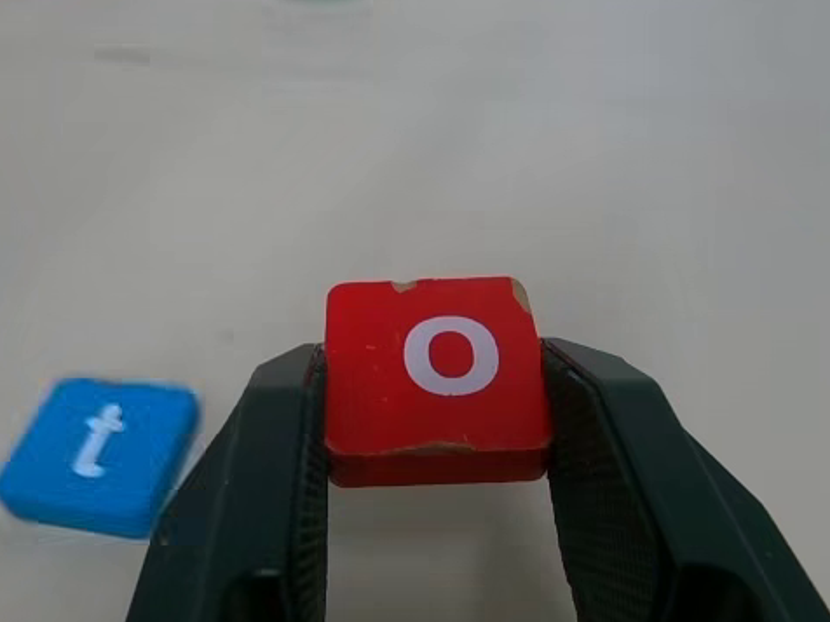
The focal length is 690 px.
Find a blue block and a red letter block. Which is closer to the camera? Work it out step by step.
Blue block: pixel (96, 460), depth: about 12.8 cm
Red letter block: pixel (436, 399), depth: about 8.9 cm
Depths: 8.9 < 12.8
Closer: red letter block
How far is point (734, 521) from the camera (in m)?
0.063
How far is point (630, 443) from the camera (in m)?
0.069
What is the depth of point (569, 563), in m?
0.081
